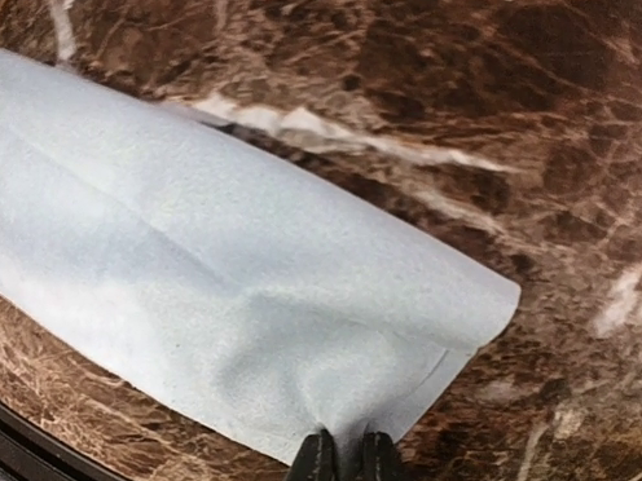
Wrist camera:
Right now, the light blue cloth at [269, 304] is 1.6 inches from the gripper tips.
